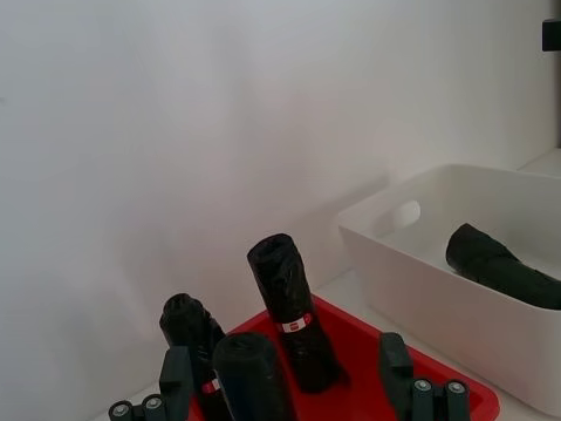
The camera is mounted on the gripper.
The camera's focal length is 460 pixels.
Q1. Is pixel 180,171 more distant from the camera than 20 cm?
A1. Yes.

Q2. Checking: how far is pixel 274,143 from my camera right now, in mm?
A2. It's roughly 564 mm from the lens.

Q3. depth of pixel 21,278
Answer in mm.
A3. I'd estimate 445 mm.

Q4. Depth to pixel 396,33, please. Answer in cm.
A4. I'd say 62.6 cm.

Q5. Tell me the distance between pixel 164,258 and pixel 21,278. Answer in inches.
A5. Somewhere around 5.7 in.

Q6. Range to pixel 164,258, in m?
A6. Roughly 0.518 m from the viewpoint.

